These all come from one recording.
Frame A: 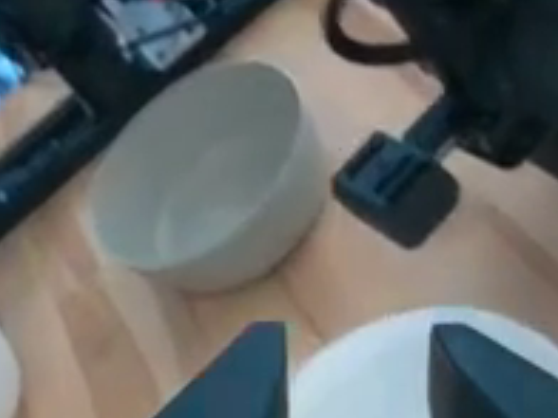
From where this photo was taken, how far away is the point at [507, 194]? 514 millimetres
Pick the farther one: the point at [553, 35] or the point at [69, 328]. the point at [69, 328]
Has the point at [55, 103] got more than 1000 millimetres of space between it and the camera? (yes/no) no
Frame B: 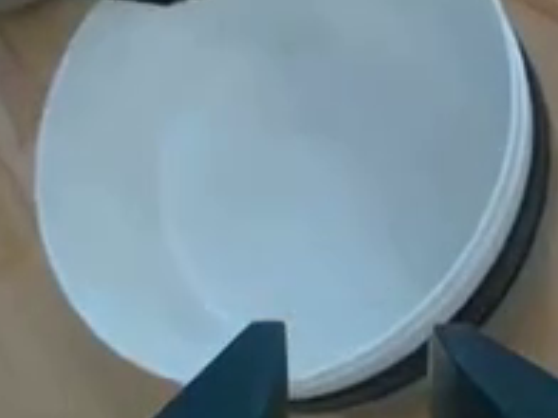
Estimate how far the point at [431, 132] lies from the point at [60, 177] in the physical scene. 121 millimetres
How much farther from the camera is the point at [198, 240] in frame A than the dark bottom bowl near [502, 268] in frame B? 363 millimetres
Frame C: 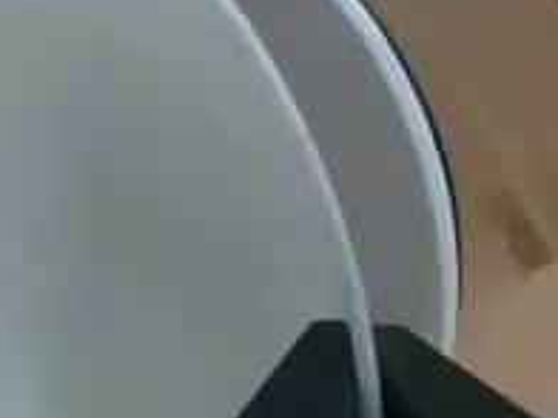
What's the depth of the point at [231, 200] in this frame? 113 millimetres
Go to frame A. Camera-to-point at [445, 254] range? 513 millimetres
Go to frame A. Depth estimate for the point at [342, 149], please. 608 millimetres
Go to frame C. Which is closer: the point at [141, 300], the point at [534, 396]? the point at [141, 300]
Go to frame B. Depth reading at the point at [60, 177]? 305 millimetres
